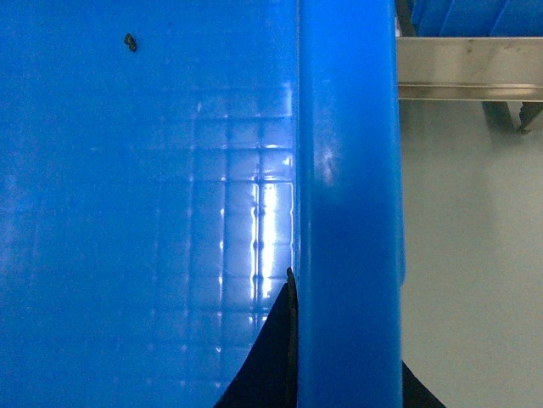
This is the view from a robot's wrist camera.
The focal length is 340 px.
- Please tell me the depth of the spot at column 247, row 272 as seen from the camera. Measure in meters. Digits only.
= 0.206
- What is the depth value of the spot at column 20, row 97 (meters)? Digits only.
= 0.237
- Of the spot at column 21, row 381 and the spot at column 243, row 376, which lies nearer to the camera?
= spot at column 243, row 376
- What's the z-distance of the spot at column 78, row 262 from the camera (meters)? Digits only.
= 0.216
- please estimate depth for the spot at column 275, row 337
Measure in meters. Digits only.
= 0.070
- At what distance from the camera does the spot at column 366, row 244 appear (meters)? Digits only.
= 0.061
